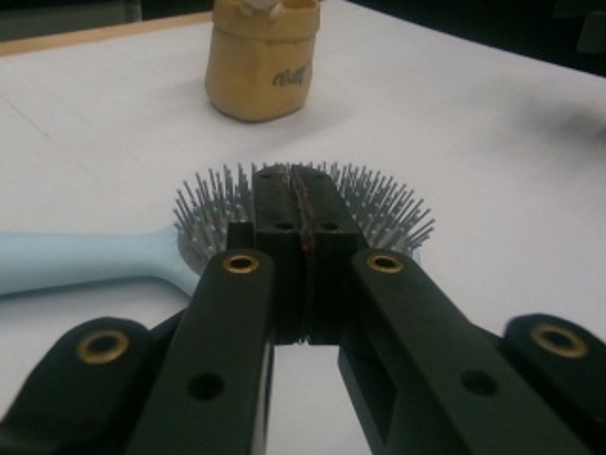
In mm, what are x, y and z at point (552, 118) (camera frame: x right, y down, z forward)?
(225, -99, 392)

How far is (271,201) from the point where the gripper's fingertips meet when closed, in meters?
0.006

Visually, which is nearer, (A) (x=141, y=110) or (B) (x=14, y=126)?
(B) (x=14, y=126)

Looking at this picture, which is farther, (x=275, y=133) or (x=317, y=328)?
(x=275, y=133)

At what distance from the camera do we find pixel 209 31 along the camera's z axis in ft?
1.532

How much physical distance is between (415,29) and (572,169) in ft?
1.107

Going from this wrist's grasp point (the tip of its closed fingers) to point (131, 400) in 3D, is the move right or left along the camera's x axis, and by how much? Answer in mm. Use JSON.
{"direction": "left", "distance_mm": 18}

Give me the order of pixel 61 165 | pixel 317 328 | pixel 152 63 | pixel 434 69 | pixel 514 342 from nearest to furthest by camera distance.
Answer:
pixel 514 342 → pixel 317 328 → pixel 61 165 → pixel 152 63 → pixel 434 69

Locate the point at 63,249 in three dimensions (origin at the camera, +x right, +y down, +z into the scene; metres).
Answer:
(-0.100, 0.009, 0.162)

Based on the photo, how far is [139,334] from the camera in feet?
0.199

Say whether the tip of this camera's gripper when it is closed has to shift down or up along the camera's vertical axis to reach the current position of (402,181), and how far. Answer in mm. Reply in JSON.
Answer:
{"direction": "up", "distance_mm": 26}

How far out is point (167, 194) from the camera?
0.230 metres

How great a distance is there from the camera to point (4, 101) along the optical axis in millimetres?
283

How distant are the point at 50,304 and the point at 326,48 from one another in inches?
16.00

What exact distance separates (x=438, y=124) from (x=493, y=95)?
0.356 ft

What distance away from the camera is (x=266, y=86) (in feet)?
0.949

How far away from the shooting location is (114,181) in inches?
9.12

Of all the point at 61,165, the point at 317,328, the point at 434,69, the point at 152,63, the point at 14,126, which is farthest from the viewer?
the point at 434,69

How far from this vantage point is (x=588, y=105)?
1.417ft

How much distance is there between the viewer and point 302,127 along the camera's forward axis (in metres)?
0.313

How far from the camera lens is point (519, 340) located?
6.4 cm

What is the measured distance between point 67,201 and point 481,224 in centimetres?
23.7

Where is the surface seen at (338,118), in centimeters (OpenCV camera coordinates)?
(2.8, -8.8, 33.5)

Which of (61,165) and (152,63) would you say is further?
(152,63)

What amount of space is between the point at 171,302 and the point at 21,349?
0.192 feet

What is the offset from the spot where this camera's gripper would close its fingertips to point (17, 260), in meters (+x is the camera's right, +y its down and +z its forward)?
(-0.109, 0.018, 0.046)
